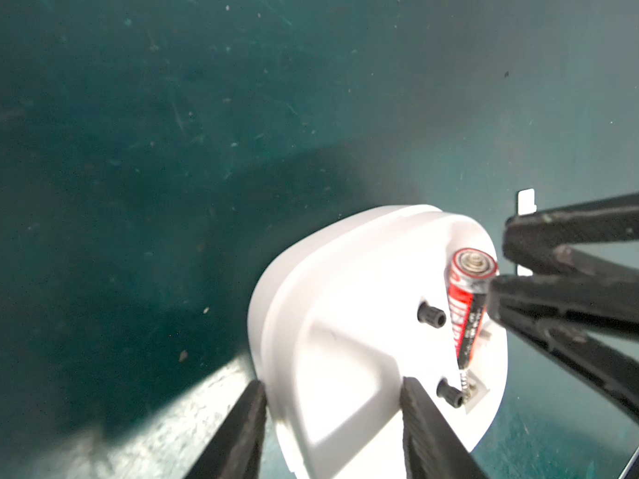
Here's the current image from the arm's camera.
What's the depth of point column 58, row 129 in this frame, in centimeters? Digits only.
7.7
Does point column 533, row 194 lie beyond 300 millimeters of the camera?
No.
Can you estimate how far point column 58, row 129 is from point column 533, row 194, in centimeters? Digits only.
22.3
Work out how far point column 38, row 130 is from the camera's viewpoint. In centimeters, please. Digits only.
7.5
